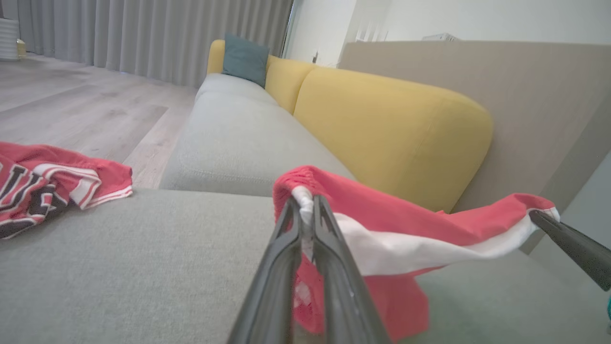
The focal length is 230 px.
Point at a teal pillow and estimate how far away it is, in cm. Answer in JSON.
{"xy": [245, 60], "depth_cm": 240.7}
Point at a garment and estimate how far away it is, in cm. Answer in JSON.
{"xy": [406, 240], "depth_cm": 12.3}
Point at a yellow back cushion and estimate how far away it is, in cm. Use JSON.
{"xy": [404, 129], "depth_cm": 67.4}
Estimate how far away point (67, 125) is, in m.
1.224
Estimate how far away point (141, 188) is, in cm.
36.4
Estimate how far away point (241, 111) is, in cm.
102.8
